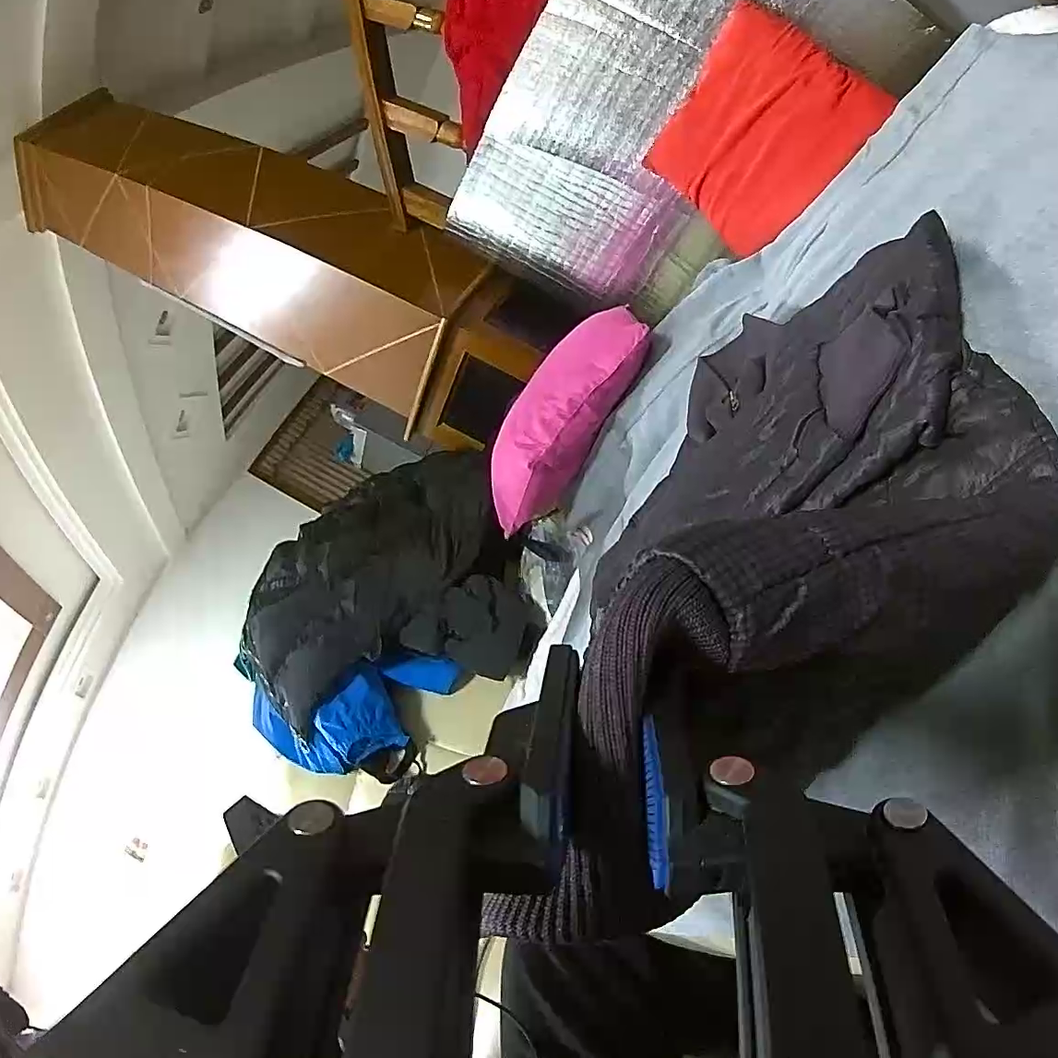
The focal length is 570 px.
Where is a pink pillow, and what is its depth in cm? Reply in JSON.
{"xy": [550, 427], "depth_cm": 88.4}
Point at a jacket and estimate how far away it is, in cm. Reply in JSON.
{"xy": [847, 419], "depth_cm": 34.5}
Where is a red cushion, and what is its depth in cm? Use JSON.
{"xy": [775, 119], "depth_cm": 72.2}
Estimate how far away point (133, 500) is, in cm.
303.2
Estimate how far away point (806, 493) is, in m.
0.370
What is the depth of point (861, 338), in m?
0.344
